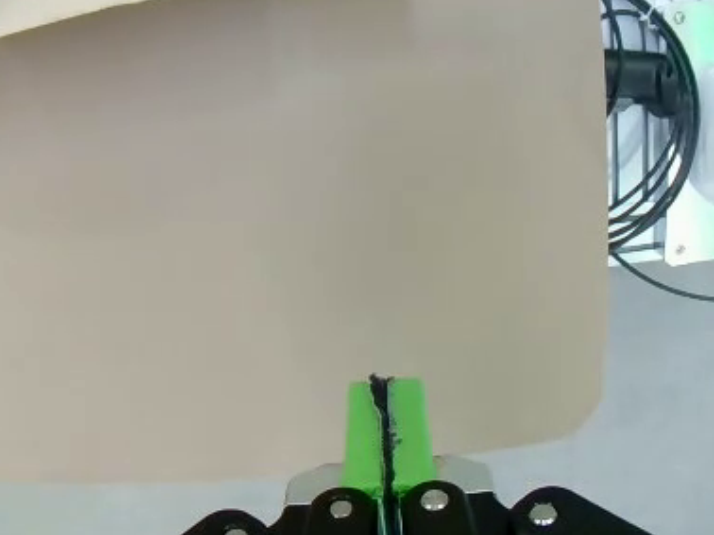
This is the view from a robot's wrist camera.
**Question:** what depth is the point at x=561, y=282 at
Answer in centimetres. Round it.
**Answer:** Approximately 45 cm.

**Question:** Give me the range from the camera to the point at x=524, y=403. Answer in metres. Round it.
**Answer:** Approximately 0.49 m.

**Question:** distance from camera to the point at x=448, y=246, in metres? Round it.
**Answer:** Approximately 0.44 m.

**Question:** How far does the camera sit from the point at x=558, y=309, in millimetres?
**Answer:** Approximately 463 mm.

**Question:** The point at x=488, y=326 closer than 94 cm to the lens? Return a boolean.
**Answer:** True

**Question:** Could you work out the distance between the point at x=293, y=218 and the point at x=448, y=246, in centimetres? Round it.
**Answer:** Approximately 10 cm.

